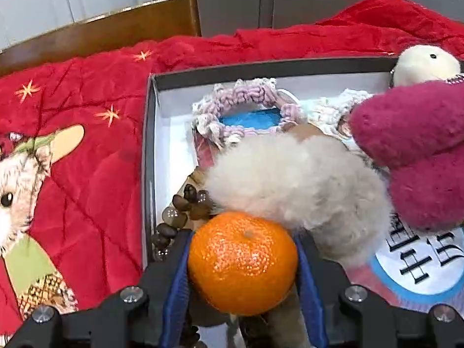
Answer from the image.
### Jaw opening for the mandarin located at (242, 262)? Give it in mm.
Maybe 36 millimetres.

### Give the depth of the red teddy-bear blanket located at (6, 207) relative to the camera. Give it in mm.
The camera is 165 millimetres from the red teddy-bear blanket located at (6, 207).

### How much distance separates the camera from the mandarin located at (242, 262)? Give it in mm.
About 90 millimetres from the camera.

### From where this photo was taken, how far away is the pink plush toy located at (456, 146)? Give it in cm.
It's 13.4 centimetres away.

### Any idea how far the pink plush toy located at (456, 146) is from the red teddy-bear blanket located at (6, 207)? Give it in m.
Estimated: 0.287 metres.

